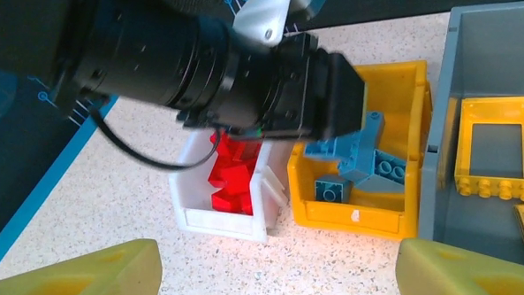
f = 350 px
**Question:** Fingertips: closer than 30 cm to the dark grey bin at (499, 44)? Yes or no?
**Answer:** no

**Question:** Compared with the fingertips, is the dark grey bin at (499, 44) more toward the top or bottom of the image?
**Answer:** top

